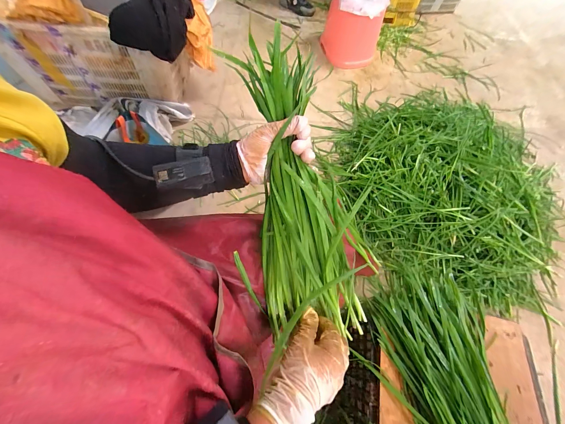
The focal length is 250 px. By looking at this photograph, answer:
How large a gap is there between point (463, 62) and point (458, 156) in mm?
1003

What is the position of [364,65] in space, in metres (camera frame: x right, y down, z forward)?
(0.466, -0.836, 1.414)

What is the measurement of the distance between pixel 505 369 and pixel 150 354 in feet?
2.180

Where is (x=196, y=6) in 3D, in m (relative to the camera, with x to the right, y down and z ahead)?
(-0.345, -0.822, 0.989)

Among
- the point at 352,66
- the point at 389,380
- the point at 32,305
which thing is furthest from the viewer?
the point at 352,66

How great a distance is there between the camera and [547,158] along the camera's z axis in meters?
1.184

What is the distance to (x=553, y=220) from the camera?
3.088ft

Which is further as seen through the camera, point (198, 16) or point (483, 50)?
point (483, 50)

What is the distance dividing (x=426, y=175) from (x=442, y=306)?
526mm

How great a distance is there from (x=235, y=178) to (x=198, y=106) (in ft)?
3.141

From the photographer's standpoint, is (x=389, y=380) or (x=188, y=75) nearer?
(x=389, y=380)

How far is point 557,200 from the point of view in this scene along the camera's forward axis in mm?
1045

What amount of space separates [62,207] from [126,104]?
109.2 cm

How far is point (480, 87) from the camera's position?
1.379 m

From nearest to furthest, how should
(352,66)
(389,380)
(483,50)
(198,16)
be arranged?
1. (389,380)
2. (198,16)
3. (352,66)
4. (483,50)

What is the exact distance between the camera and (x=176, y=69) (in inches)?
40.55

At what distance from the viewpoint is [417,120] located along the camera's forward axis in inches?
41.34

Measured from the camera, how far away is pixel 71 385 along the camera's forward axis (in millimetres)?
156

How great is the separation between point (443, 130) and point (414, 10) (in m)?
1.051

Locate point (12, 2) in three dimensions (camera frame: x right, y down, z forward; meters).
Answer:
(-0.874, -0.679, 0.802)

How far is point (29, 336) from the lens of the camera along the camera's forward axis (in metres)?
0.133

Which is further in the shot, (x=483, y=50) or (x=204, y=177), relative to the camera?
(x=483, y=50)

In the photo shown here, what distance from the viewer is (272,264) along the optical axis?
366 mm
